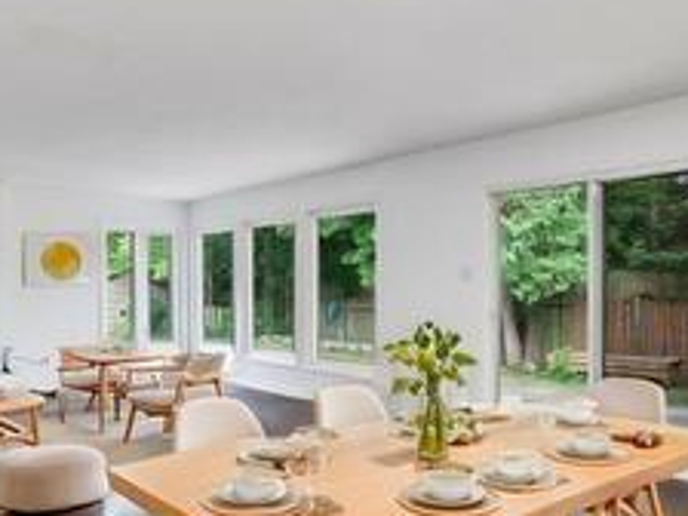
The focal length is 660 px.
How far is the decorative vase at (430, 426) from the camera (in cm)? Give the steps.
Edge pixels: (432, 384), (432, 466)
Real span ≈ 25.4 cm
Apparent span = 466 - 384 = 82 px
Distance from the camera = focal length × real span / apparent span = 660 × 25.4 / 82 = 204.4 cm
